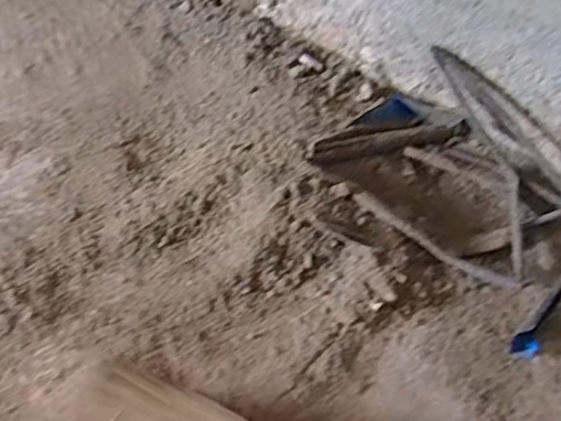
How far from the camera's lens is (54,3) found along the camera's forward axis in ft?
3.092

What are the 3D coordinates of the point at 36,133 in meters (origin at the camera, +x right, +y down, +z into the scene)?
(-0.297, -0.093, 0.781)

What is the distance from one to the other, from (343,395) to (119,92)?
481mm

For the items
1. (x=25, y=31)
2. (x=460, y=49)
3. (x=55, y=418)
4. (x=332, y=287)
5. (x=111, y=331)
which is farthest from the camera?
(x=25, y=31)

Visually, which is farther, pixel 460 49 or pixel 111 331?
pixel 460 49

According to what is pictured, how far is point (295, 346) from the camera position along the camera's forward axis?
64.7 centimetres

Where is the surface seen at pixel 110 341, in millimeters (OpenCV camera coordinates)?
(-164, 126, 620)

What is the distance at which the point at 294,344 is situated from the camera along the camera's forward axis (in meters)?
0.648

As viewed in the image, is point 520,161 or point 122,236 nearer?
point 122,236

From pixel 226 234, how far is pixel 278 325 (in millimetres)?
117

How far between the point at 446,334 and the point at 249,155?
0.963 ft

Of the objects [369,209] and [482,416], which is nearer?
[482,416]

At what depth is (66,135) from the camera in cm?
78.5

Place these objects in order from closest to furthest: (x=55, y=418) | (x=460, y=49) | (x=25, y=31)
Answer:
(x=55, y=418)
(x=460, y=49)
(x=25, y=31)

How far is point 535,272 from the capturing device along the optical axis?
2.481 feet

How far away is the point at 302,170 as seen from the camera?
0.731 m

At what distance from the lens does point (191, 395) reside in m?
0.588

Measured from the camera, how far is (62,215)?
2.331ft

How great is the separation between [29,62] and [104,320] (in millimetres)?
419

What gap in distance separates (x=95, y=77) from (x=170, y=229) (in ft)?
0.918

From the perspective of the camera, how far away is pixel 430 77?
2.787 feet

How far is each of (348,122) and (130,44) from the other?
0.332 metres

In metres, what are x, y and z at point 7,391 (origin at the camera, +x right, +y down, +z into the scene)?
(-0.249, 0.165, 0.583)
